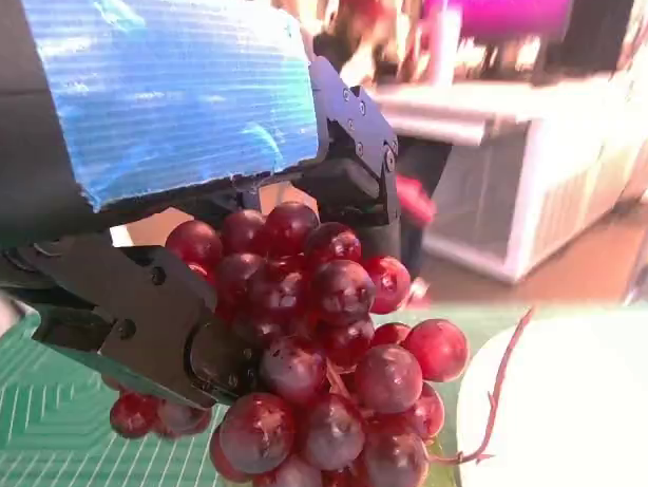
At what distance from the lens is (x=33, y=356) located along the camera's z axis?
32.6 centimetres

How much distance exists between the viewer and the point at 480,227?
199.6 cm

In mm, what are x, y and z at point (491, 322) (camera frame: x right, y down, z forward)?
(142, 67, 351)

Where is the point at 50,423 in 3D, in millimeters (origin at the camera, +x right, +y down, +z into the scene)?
(-181, 118, 266)

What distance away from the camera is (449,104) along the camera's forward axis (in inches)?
68.65

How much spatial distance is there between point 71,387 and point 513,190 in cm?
187.4

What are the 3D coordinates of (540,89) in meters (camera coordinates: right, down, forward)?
(0.947, -0.673, 1.813)

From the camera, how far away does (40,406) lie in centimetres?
28.0

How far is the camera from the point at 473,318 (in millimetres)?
357

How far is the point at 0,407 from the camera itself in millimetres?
279

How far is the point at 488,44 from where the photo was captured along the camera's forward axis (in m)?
1.73

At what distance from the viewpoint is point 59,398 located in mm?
285

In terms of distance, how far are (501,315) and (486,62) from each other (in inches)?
67.55

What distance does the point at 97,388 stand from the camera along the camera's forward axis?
294 mm
